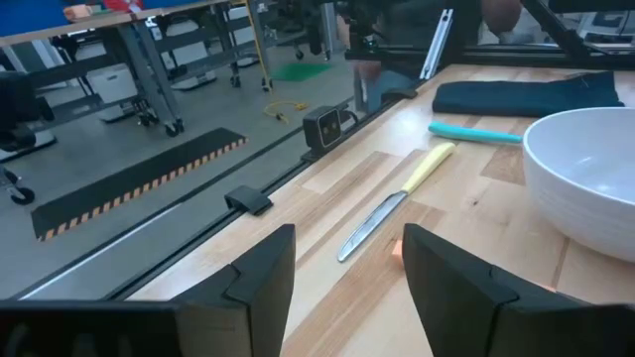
fingertips → the white bowl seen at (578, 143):
28.2 cm
